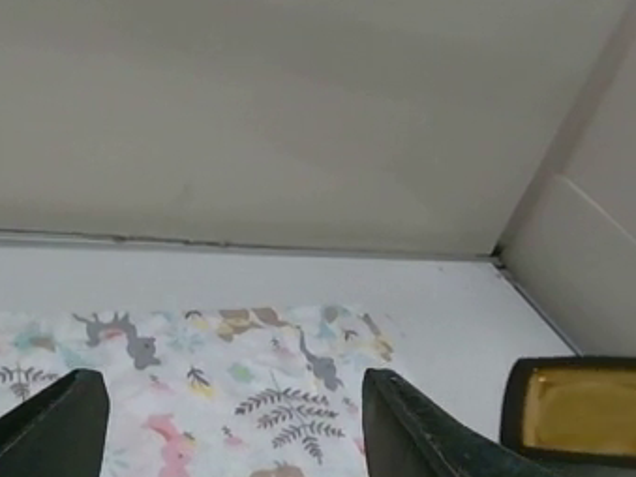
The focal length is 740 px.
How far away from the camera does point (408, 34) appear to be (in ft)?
2.840

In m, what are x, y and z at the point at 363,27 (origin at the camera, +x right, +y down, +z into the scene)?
(0.048, -0.230, 0.834)

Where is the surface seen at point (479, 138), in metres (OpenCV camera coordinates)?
(0.214, -0.132, 1.019)

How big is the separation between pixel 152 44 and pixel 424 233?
507mm

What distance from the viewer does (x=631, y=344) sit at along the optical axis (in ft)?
3.224

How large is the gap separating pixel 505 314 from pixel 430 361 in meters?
0.207

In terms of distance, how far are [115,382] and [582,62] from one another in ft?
2.445

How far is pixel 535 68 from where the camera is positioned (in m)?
0.985

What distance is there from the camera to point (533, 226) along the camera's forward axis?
114.1cm

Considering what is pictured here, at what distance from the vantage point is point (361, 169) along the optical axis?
0.956m

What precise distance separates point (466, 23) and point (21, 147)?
0.523 metres

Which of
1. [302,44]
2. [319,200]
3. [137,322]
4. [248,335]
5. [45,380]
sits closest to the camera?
[45,380]

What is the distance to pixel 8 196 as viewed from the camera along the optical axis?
758mm

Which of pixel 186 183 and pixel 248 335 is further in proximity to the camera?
pixel 186 183

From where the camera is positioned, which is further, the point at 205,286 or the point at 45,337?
the point at 205,286

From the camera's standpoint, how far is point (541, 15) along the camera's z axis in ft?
3.075

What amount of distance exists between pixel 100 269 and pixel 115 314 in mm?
74

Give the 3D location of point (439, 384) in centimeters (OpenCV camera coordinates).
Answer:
(13.5, 16.3, 82.0)

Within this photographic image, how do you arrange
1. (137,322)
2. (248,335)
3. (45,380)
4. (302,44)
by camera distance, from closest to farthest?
1. (45,380)
2. (137,322)
3. (248,335)
4. (302,44)

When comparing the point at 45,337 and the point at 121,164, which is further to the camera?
the point at 121,164

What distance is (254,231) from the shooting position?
0.940m

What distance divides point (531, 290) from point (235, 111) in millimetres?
561

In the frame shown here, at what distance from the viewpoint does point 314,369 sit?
75.7 centimetres
